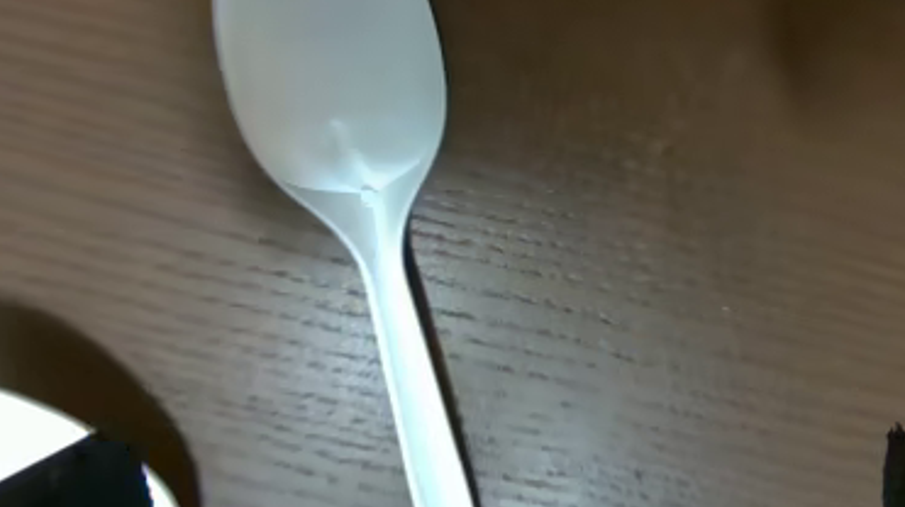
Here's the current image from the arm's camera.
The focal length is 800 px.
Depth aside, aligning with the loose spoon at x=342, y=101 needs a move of 2.7 cm to the left and 2.8 cm up.
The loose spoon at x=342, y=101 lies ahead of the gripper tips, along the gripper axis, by 5.7 cm.
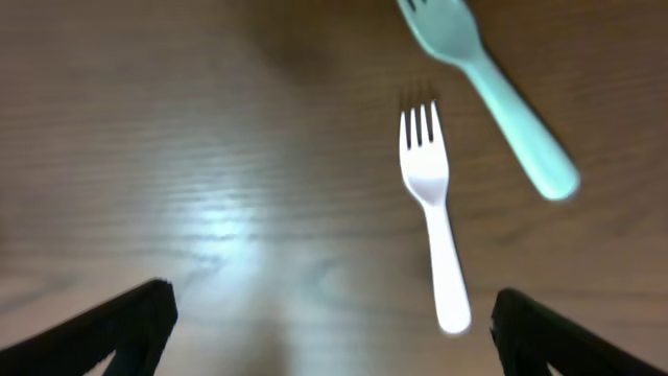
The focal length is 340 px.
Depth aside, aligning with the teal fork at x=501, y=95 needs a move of 8.6 cm to the right and 4.2 cm up.
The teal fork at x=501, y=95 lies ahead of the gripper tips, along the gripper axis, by 10.4 cm.
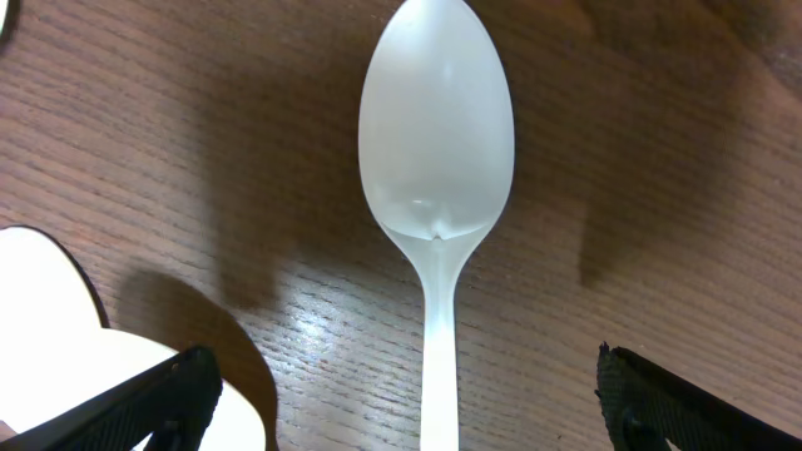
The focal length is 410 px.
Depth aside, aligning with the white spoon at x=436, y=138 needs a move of 0.9 cm to the right and 4.8 cm up.
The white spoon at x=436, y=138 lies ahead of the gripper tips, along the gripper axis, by 2.7 cm.
